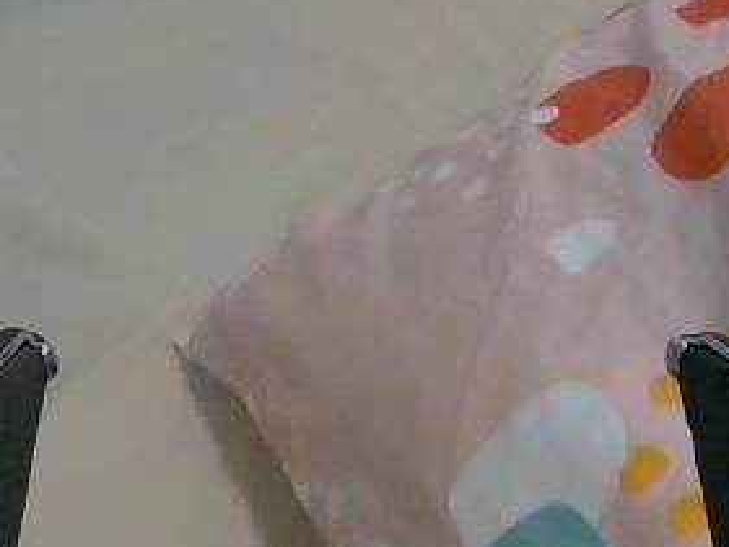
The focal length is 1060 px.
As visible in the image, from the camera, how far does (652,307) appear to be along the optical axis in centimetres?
36.0

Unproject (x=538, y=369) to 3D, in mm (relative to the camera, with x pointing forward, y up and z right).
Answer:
(368, -32, 58)

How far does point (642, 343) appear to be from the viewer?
355 millimetres

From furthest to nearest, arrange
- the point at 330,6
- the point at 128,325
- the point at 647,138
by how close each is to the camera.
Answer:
the point at 330,6 > the point at 128,325 > the point at 647,138

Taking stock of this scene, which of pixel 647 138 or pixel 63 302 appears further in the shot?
pixel 63 302

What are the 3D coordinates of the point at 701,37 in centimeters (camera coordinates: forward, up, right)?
(42.5, 9.4, 13.3)

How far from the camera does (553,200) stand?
1.341 ft

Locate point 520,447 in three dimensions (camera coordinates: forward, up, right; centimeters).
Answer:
(35.7, -5.7, 5.1)

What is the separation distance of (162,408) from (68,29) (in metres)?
0.385

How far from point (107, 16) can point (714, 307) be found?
601 mm

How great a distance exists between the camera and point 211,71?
30.29 inches

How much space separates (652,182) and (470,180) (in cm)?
8.1

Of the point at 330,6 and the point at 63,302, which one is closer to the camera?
the point at 63,302

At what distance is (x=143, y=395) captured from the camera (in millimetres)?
562

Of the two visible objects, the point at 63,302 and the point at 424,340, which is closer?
the point at 424,340

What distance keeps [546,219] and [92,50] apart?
49.8cm

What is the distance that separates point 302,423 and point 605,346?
5.69 inches

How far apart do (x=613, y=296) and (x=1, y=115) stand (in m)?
0.530

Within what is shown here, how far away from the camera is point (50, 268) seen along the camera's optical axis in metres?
0.634

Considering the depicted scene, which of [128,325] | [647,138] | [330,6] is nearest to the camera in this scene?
[647,138]

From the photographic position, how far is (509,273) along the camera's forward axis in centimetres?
39.8

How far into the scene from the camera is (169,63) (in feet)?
2.554

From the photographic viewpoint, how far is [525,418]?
1.183ft
